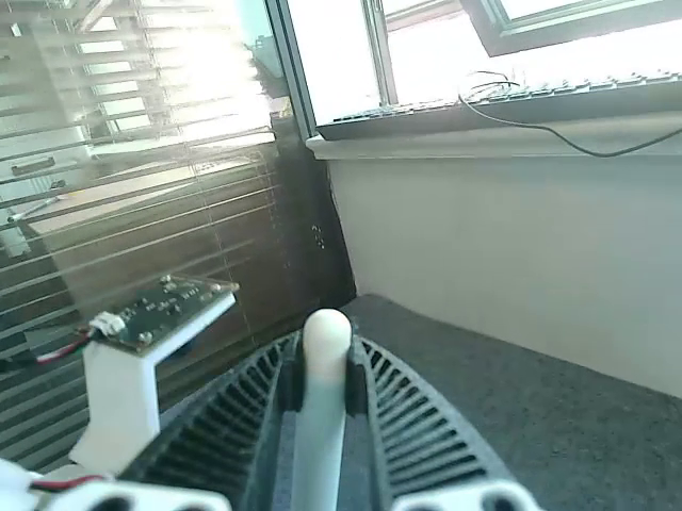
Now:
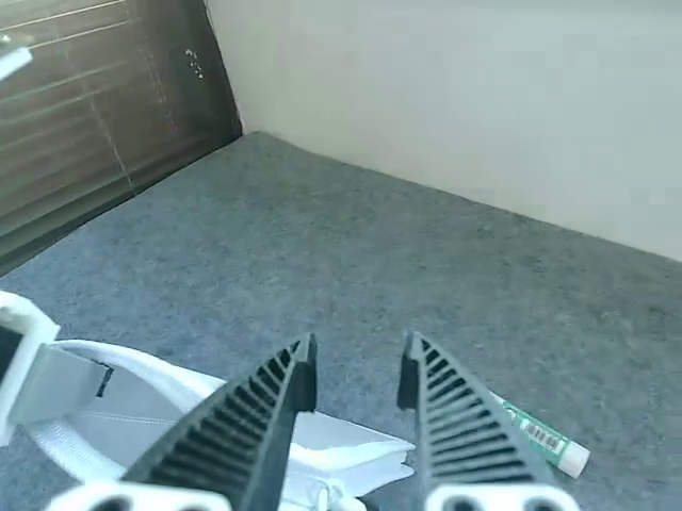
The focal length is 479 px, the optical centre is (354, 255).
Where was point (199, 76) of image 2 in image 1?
[321, 247]
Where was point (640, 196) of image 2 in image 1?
out of view
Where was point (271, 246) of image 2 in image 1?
hidden
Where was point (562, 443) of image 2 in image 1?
out of view
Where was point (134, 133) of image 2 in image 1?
[261, 298]
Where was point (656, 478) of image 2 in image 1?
out of view
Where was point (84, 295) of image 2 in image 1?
hidden
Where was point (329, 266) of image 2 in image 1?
hidden
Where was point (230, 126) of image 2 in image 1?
[346, 289]
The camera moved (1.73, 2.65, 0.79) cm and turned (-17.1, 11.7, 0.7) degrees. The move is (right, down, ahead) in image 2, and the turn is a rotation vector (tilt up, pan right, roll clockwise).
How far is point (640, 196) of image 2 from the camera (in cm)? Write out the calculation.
Same point in image 1: out of view, so can't triangulate
Estimated depth ≈ 43.7 cm
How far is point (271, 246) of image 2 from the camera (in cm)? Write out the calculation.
Same point in image 1: hidden, so can't triangulate
Estimated depth ≈ 54.3 cm
